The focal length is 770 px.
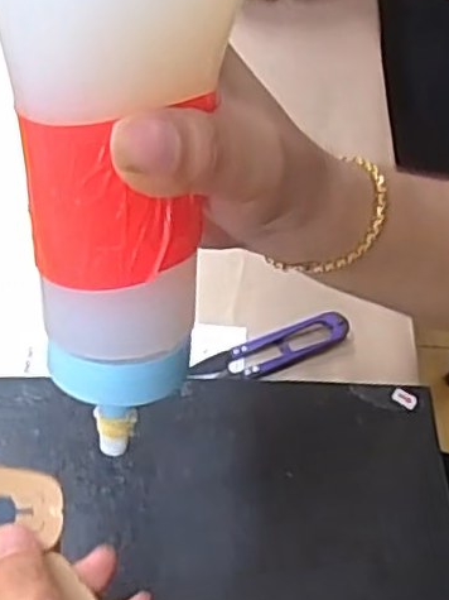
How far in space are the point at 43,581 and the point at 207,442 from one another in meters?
0.154

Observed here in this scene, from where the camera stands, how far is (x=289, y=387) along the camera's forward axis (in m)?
0.416

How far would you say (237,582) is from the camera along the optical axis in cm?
36.3

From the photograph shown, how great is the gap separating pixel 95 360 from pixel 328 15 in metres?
0.493

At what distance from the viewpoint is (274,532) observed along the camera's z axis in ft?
1.237

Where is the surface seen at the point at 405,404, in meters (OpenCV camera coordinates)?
(0.093, 0.053, 0.417)

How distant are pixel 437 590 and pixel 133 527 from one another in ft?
0.455

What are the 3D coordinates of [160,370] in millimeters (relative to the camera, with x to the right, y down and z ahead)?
(-19, 20, 227)

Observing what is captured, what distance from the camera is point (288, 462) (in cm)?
39.5

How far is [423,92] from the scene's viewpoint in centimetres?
72.5

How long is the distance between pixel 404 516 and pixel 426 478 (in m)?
0.023

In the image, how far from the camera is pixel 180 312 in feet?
0.739

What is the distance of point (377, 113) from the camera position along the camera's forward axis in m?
0.561

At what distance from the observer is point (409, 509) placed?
0.386 metres

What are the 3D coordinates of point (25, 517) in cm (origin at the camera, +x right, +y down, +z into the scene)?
(-7.3, 7.9, 28.3)

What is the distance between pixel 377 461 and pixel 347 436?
1.9 centimetres

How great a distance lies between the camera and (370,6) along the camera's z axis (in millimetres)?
627
